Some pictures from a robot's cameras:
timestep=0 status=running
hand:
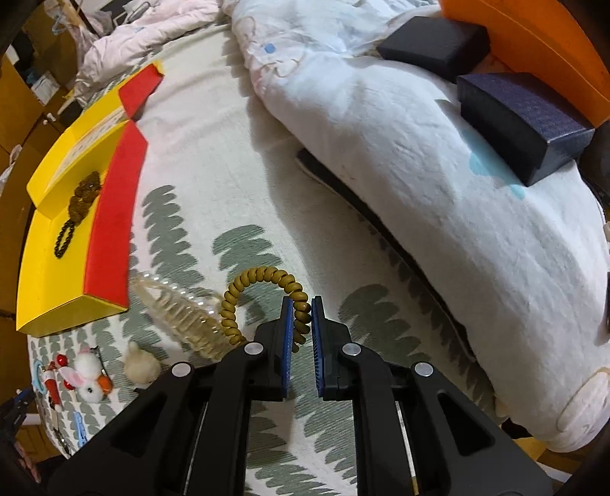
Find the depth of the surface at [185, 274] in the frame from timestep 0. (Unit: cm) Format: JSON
{"result_cm": 18.6}

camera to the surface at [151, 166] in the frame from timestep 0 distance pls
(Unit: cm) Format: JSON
{"result_cm": 25.3}

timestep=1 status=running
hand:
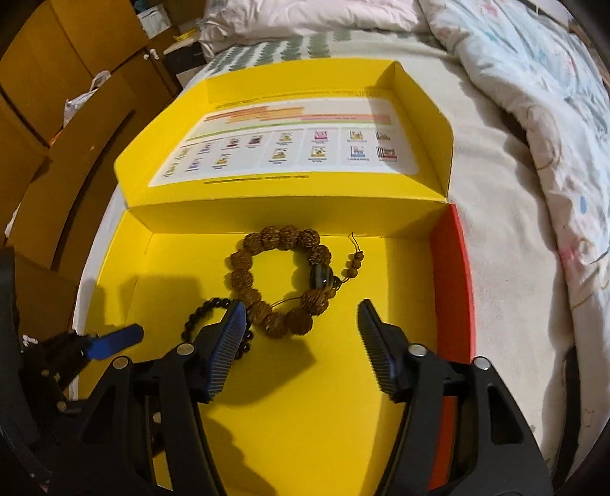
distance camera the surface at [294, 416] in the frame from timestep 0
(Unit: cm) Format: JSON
{"result_cm": 14.1}

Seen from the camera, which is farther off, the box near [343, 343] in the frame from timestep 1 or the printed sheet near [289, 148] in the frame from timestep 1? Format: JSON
{"result": "printed sheet"}

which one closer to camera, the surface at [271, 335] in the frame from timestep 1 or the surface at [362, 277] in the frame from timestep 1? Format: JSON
{"result": "surface at [271, 335] in the frame from timestep 1"}

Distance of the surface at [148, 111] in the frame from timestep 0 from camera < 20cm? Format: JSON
{"result": false}

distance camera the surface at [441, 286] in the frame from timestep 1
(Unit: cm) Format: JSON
{"result_cm": 16.0}

